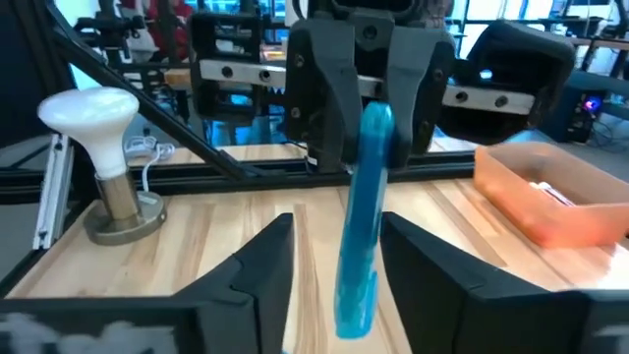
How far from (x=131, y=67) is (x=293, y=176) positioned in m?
1.304

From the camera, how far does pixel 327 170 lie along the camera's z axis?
521 millimetres

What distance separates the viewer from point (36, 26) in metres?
0.370

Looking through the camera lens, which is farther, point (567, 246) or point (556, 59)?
point (567, 246)

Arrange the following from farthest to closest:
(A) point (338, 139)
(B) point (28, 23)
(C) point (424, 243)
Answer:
(B) point (28, 23) > (A) point (338, 139) > (C) point (424, 243)

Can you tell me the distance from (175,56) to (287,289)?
1.695 meters

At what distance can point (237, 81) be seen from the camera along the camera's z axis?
17.1 centimetres

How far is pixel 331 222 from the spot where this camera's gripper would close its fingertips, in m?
0.327

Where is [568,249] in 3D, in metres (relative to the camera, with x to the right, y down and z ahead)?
(0.311, 0.091, 0.386)

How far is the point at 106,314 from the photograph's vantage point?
0.034 m

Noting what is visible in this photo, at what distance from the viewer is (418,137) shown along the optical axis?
0.160 meters

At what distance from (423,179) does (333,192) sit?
6.13 inches

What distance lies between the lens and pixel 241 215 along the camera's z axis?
446 mm

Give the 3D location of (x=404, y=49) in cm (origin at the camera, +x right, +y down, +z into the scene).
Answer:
(4.0, -5.4, 13.8)

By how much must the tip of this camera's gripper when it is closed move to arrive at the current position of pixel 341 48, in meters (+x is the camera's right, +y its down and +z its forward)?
(0.002, -0.072, 0.027)

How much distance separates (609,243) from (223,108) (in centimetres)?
48.1

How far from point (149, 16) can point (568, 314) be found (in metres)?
1.833

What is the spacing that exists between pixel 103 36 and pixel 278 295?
165.7cm

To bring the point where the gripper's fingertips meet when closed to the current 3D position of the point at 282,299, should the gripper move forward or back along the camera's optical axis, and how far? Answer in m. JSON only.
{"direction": "back", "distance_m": 0.025}

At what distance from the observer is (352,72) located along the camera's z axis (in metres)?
0.123

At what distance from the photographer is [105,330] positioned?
0.111 feet

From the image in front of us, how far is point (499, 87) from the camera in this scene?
0.540 ft

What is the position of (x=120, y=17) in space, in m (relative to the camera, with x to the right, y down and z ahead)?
(-0.852, -0.696, 1.408)

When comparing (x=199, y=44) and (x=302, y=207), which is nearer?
(x=199, y=44)

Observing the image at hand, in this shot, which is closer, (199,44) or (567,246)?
(199,44)

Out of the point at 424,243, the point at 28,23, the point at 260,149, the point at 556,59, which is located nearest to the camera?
the point at 424,243

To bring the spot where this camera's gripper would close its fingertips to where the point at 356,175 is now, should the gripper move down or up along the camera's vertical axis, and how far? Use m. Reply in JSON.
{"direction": "up", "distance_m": 0.018}
